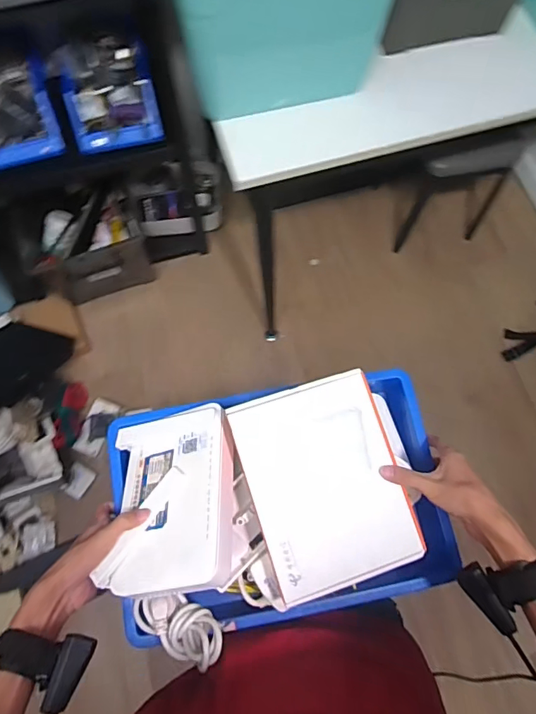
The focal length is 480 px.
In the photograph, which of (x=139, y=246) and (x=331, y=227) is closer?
(x=139, y=246)

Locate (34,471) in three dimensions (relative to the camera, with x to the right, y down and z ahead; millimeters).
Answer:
(-684, 334, 1393)

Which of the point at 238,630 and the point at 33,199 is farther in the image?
the point at 33,199

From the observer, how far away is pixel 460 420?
173.0 cm

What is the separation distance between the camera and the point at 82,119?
118.9cm

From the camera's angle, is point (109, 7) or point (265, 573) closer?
point (265, 573)

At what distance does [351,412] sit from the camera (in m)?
0.596

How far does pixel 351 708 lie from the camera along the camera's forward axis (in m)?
0.542

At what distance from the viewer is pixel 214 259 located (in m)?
1.767

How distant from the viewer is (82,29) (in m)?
1.233

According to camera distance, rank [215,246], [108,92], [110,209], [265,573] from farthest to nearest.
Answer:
[215,246], [110,209], [108,92], [265,573]

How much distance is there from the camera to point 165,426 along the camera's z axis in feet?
2.113

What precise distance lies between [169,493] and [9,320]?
54.46 inches

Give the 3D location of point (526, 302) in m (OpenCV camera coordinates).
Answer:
(0.951, -0.201, 1.747)

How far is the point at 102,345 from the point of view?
5.417ft

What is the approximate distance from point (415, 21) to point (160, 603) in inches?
49.21

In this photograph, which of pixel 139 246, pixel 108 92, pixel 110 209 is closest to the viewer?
pixel 108 92

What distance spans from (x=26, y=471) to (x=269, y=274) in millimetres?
908

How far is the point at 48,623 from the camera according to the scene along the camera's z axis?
20.05 inches

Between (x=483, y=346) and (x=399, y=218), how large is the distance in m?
0.561

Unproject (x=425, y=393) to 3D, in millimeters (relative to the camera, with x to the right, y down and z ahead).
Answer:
(587, 135, 1771)

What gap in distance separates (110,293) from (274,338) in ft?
1.990

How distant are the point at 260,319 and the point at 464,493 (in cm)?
127.7
